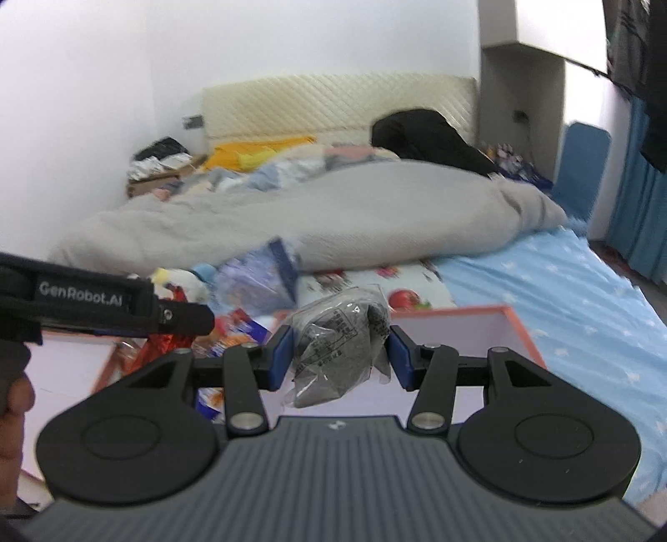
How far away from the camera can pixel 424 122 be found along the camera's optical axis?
1.121 meters

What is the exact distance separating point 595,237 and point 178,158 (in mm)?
3024

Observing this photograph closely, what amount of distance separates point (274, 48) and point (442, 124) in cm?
132.9

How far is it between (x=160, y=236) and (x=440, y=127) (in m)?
1.061

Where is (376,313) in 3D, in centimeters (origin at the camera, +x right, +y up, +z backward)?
(1.7, -2.4, -13.8)

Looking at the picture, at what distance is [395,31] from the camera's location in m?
1.589

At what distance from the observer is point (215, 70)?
1.729 m

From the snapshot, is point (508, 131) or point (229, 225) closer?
point (229, 225)

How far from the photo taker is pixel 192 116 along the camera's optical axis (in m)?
1.888

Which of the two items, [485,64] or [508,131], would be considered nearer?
[485,64]

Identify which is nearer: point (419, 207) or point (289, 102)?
point (419, 207)

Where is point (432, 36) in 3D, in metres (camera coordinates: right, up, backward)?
(0.613, 1.478, -1.582)

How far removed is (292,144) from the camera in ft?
5.716

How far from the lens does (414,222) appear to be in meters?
0.723

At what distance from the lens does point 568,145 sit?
1342 millimetres

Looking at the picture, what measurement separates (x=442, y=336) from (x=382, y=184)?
553 millimetres

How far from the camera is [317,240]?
693mm
